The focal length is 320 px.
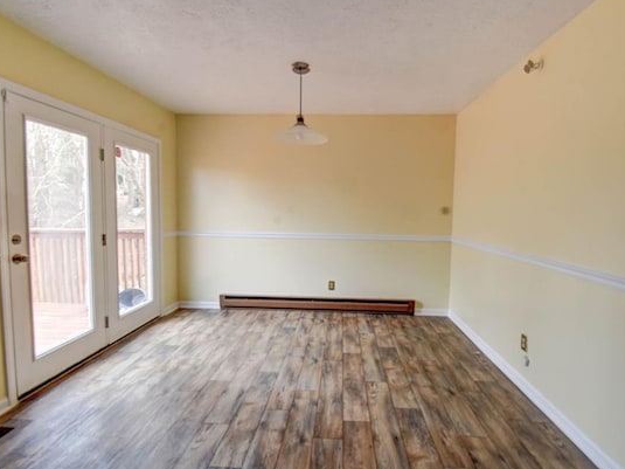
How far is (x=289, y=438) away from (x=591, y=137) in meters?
2.26

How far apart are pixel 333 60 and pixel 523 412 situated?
269 centimetres

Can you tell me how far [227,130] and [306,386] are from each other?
3.02m

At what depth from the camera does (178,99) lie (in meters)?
3.40

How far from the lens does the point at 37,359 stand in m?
2.19

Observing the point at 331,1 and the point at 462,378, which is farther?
the point at 462,378

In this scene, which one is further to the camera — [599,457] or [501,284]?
[501,284]

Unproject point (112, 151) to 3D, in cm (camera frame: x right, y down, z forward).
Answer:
(-173, -72, 286)

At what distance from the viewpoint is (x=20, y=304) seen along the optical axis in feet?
6.77

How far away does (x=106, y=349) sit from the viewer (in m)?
2.84

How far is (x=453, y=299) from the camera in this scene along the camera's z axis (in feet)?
12.1

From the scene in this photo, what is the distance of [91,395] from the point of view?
7.05 feet

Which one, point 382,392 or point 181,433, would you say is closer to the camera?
point 181,433

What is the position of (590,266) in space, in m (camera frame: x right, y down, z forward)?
(1.46, 0.17, 1.63)

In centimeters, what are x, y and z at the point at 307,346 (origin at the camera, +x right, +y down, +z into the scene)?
(-4, 103, 293)

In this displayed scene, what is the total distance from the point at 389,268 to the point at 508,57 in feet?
7.81

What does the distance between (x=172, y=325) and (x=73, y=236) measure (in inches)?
55.4

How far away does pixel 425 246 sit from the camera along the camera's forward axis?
12.6 feet

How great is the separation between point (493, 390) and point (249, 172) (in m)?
3.24

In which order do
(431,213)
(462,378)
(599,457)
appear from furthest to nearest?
1. (431,213)
2. (462,378)
3. (599,457)

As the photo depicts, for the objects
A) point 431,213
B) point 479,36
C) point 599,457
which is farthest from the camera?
point 431,213

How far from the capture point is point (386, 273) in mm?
3885

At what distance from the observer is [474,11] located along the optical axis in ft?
5.68
